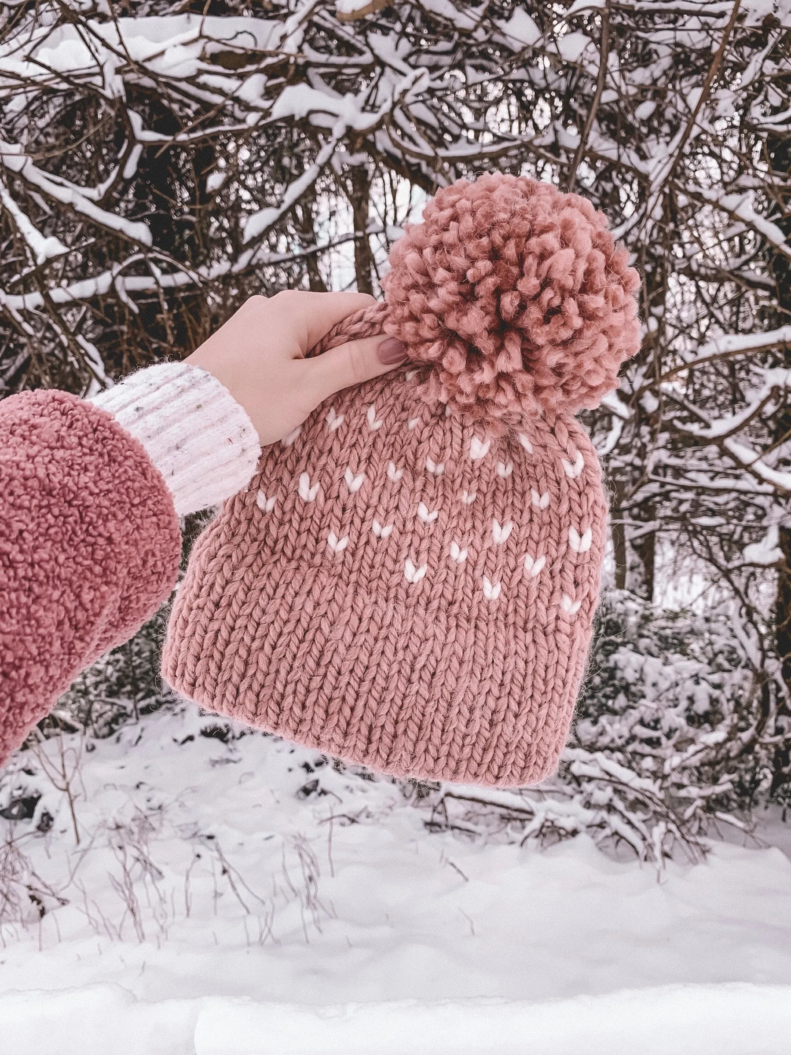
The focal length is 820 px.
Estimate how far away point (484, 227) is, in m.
0.437
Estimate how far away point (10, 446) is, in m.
0.392
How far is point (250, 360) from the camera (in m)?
0.468
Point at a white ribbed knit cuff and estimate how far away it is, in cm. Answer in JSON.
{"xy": [188, 431], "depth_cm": 43.9}
